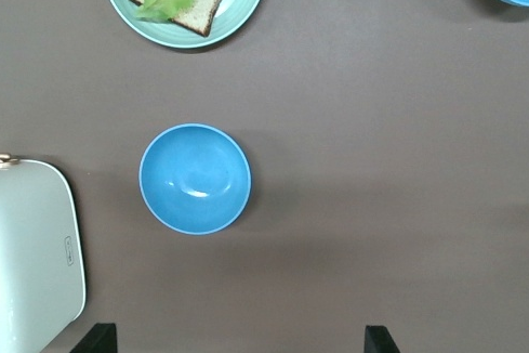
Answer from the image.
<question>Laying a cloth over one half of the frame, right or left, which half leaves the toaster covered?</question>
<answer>left</answer>
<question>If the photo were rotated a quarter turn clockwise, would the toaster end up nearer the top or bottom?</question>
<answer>top</answer>
